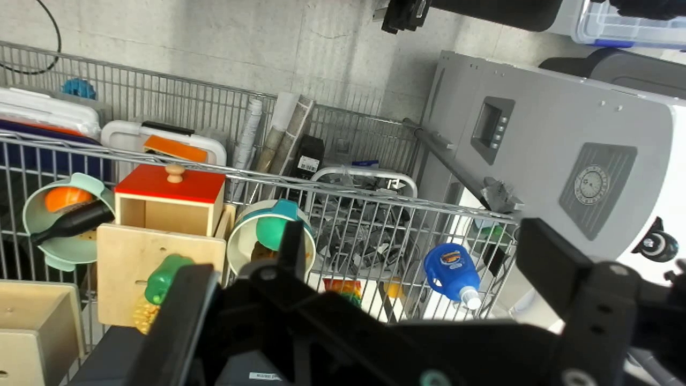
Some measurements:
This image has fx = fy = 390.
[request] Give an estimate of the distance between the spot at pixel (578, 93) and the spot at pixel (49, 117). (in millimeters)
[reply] Just about 1044 millimeters.
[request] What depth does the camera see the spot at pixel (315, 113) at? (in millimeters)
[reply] The depth is 1149 millimeters.
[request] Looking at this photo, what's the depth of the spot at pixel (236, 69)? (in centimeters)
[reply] The spot at pixel (236, 69) sits about 117.7 centimeters away.
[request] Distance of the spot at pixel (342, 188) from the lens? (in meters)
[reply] Somewhere near 0.607 meters.
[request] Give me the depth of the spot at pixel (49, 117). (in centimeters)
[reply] 87.5 centimeters from the camera.
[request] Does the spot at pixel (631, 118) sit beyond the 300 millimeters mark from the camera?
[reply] Yes.
